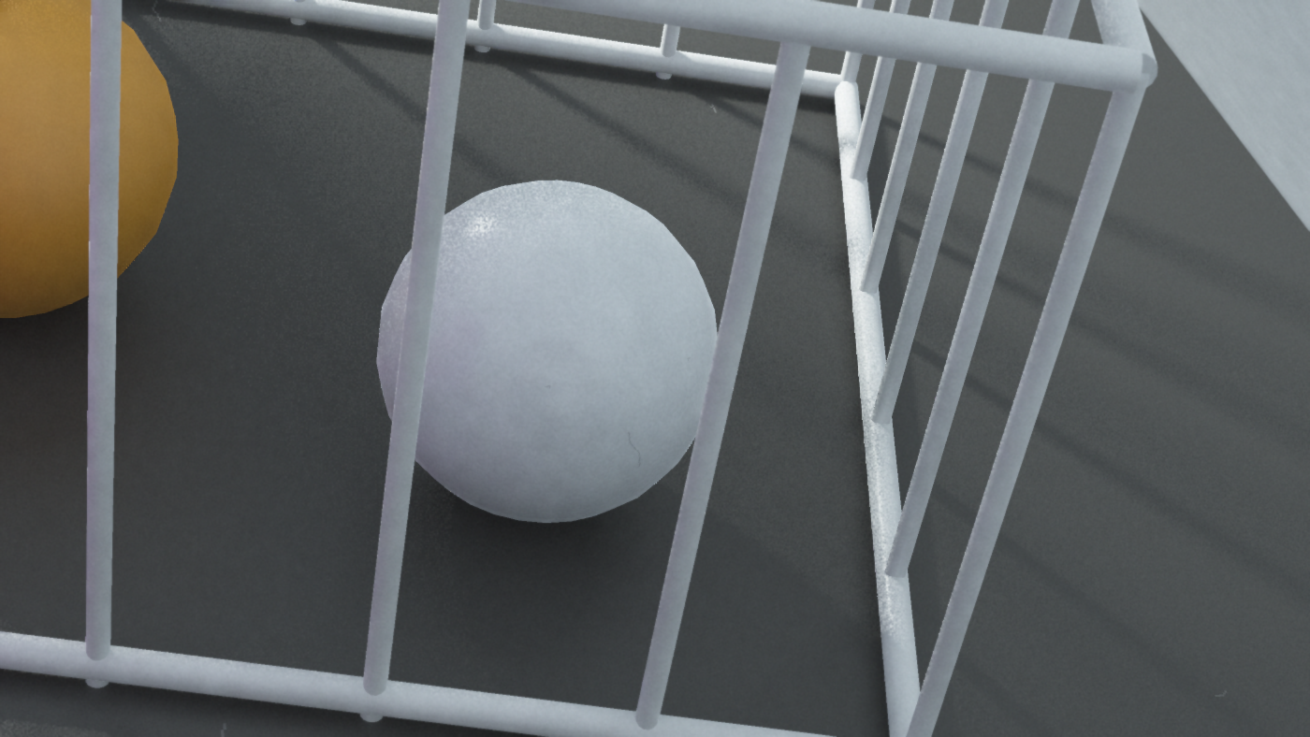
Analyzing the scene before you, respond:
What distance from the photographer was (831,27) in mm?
303

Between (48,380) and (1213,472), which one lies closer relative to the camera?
(48,380)

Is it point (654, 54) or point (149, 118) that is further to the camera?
point (654, 54)

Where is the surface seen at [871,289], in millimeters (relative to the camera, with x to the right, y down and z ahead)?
(48, -17, 500)

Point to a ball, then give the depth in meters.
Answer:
[556,352], 0.392 meters

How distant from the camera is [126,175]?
43.1cm

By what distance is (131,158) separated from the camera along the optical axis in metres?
0.432

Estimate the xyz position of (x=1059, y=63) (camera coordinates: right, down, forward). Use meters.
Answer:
(0.055, -0.041, 0.306)

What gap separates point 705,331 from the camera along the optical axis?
0.411 meters

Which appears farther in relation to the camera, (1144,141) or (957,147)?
(1144,141)

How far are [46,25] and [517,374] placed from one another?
11.7 cm

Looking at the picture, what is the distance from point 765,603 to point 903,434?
0.065 metres

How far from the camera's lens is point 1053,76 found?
1.007ft

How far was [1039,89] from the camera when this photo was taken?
362 millimetres

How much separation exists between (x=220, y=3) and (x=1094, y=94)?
9.05 inches

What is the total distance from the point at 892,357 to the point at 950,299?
67 mm

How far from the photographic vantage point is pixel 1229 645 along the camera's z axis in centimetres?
43.6

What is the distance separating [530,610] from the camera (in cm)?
41.4
